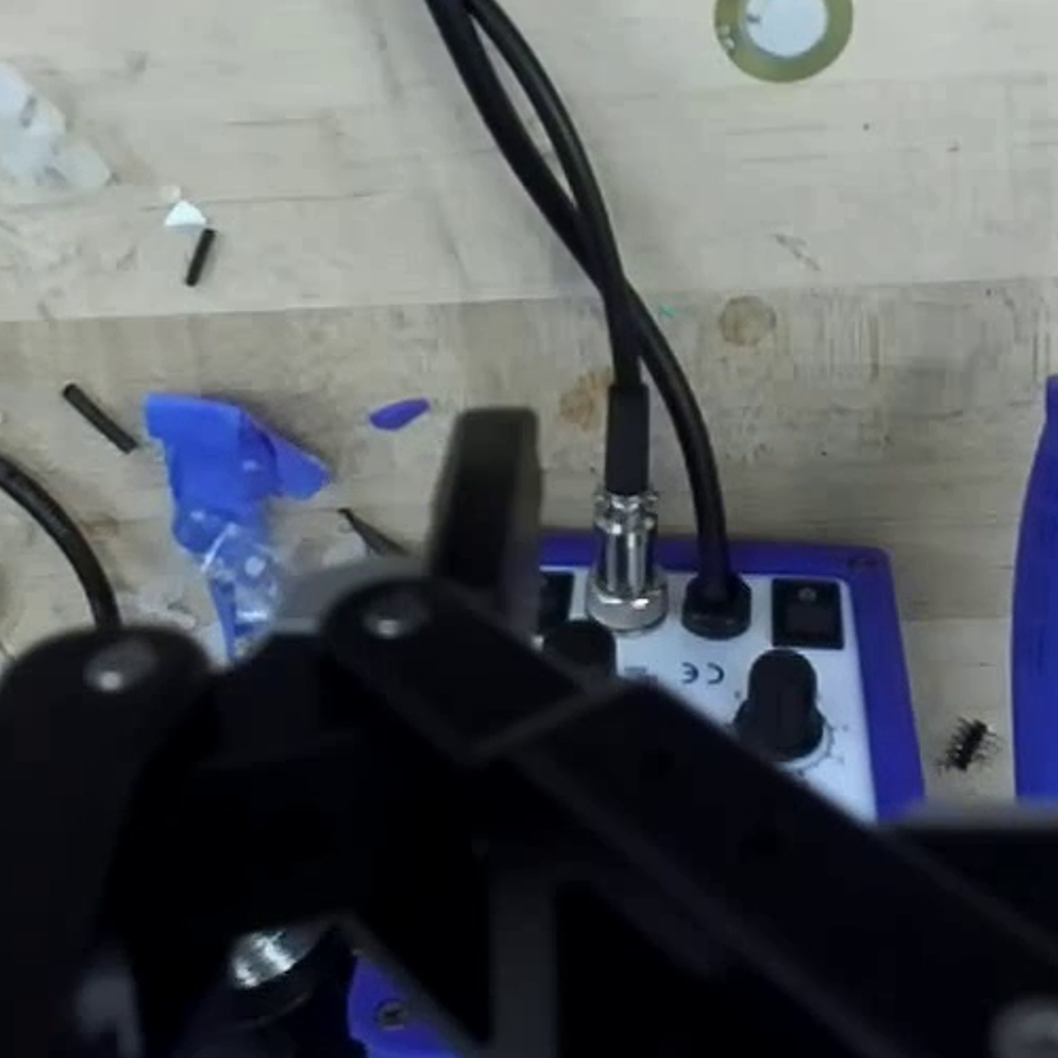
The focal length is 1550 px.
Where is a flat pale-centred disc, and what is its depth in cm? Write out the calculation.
Pixel: (786, 17)
Endpoints: (714, 16), (853, 16)
Size in the image = 853 - 714 = 139 px
True size ≈ 2.7 cm
Distance = focal length * true size / size in the image = 1550 * 2.7 / 139 = 30.1 cm
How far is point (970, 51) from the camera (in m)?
0.31
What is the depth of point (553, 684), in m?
0.11
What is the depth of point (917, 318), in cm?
33.6
